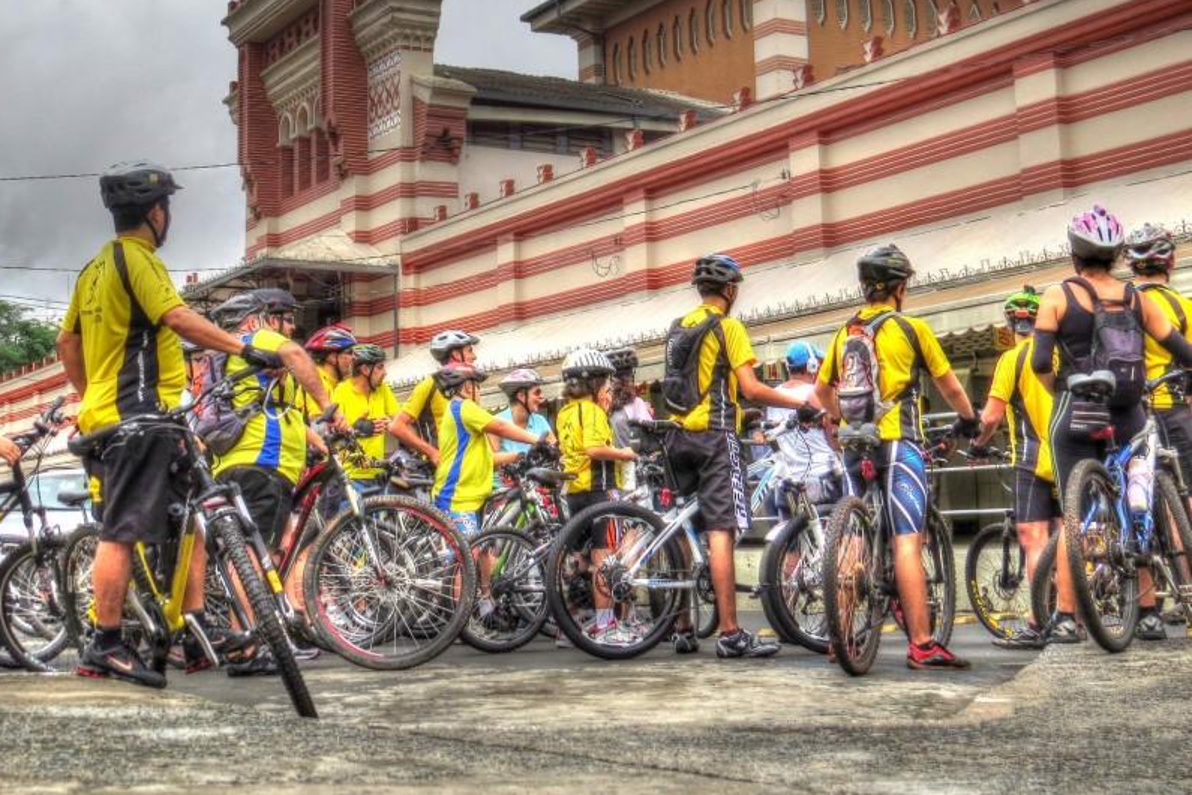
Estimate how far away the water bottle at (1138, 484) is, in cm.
691.4
